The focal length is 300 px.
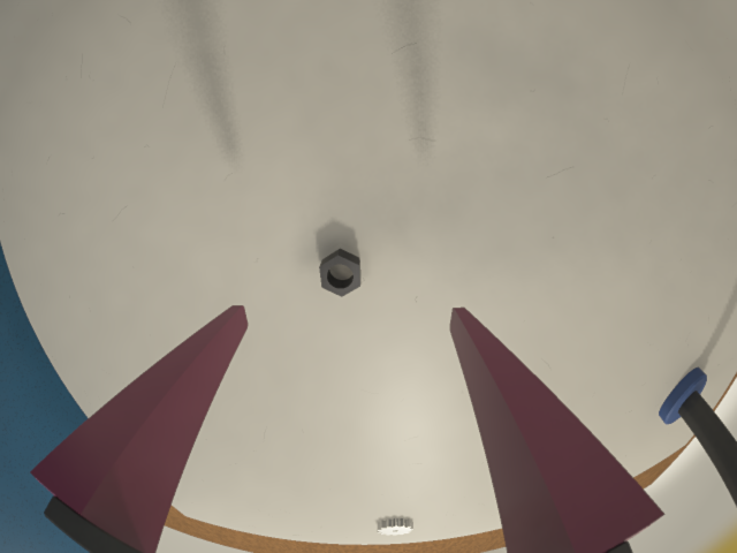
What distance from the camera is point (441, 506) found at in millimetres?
282

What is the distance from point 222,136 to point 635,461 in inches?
27.46

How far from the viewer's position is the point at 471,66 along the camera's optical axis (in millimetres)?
108

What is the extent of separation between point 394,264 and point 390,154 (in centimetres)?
5.4

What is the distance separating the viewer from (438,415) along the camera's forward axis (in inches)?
7.87

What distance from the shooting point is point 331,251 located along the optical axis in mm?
148

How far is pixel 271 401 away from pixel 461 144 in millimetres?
204

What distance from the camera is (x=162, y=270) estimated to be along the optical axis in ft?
0.501

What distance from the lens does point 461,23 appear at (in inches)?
3.89

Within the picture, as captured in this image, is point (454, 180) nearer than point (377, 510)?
Yes

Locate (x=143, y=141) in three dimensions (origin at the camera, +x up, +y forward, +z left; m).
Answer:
(0.076, 0.120, 0.126)

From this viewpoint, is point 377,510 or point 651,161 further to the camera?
point 377,510

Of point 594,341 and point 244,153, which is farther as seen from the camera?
point 594,341

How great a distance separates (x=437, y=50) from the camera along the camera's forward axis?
0.106 metres

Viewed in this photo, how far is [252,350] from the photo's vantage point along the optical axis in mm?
176

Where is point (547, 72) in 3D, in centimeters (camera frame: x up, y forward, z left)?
(10.3, 10.5, -9.0)

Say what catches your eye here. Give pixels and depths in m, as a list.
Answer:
- nut (335,282): 0.149 m
- gear (395,527): 0.288 m

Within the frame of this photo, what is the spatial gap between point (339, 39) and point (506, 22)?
0.271 ft
